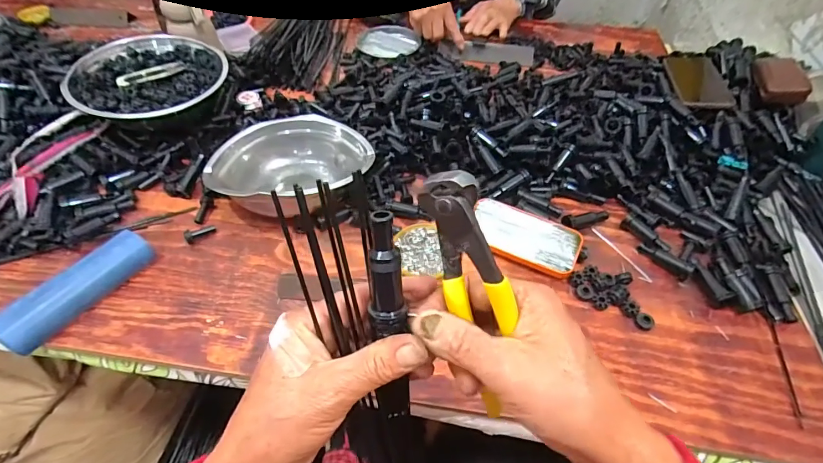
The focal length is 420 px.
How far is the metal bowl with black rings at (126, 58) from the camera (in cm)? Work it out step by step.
Opposite edges: (66, 73), (219, 90)
Real size ~ 24.3 cm
Size in pixels = sqrt((219 - 66)**2 + (90 - 73)**2) = 154 px
Depth = focal length * real size / size in pixels = 420 * 24.3 / 154 = 66.3 cm
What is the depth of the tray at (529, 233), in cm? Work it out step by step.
Opposite edges: (475, 213), (579, 254)
Real size ~ 14.6 cm
Size in pixels = sqrt((579 - 475)**2 + (254 - 213)**2) = 112 px
Depth = focal length * real size / size in pixels = 420 * 14.6 / 112 = 54.8 cm
